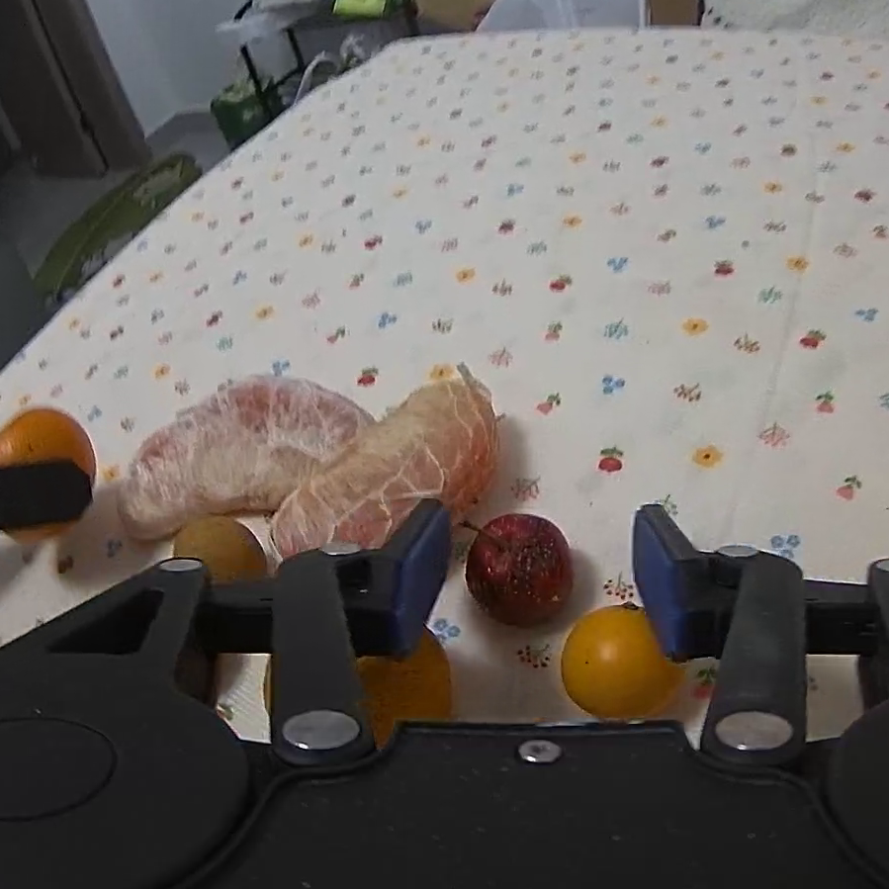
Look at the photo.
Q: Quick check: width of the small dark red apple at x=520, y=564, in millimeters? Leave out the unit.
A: 24
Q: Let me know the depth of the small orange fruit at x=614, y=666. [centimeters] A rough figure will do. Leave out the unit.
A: 13
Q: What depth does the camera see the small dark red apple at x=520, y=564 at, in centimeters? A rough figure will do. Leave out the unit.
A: 16
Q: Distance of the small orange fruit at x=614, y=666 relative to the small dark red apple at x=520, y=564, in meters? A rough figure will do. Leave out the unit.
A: 0.03
